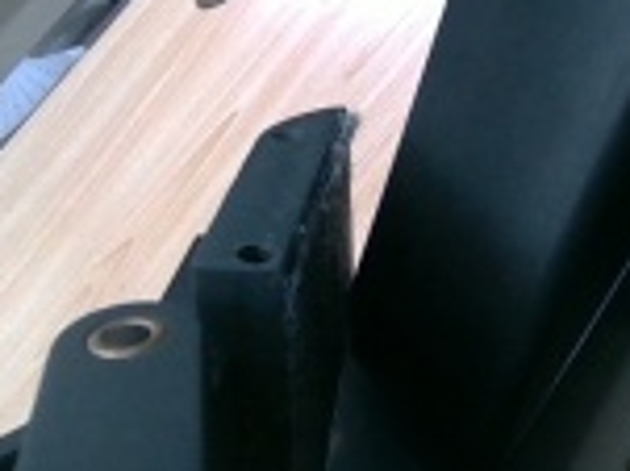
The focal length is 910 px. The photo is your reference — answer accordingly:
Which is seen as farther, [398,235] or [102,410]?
[398,235]

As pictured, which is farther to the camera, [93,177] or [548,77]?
[93,177]

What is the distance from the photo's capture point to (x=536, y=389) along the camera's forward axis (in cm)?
7.6

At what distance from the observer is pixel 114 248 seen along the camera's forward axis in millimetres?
413

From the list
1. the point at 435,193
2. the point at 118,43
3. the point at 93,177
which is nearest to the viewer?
the point at 435,193

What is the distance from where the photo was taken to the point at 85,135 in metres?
0.494

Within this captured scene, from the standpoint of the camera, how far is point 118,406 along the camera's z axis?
0.211ft

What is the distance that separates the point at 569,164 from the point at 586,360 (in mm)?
17

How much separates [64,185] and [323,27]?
0.539 feet

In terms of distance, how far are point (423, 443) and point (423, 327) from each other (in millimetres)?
10

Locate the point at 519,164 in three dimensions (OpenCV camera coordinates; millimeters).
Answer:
(18, -6, 78)

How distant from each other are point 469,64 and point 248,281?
3.0 cm

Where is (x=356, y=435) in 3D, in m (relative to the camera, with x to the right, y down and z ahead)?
(0.004, 0.019, 0.089)

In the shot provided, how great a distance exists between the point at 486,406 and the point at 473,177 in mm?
20

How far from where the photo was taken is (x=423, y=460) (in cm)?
8.2

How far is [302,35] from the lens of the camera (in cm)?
40.7

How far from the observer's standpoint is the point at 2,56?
58.54 inches

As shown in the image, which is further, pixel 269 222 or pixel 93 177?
pixel 93 177

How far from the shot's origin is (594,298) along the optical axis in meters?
0.074

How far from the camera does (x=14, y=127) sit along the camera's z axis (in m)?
1.931

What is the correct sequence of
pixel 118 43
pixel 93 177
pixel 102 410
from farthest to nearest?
pixel 118 43 > pixel 93 177 > pixel 102 410

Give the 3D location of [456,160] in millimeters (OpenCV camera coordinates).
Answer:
(13, -7, 84)
